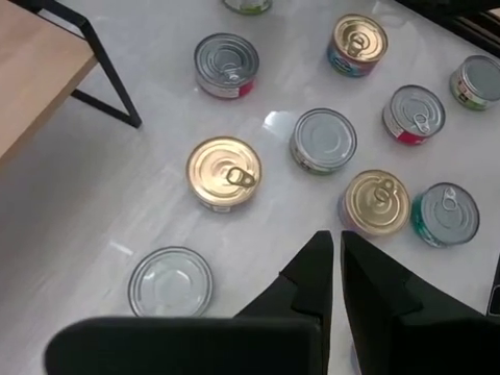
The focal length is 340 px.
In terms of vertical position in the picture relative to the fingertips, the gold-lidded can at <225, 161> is further up.
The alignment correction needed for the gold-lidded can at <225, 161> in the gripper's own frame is 10 cm left and 5 cm down.
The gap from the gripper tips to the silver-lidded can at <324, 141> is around 35 cm.
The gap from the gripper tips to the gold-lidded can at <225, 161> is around 31 cm.
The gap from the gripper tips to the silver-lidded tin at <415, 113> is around 44 cm.
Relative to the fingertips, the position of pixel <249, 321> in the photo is lower.
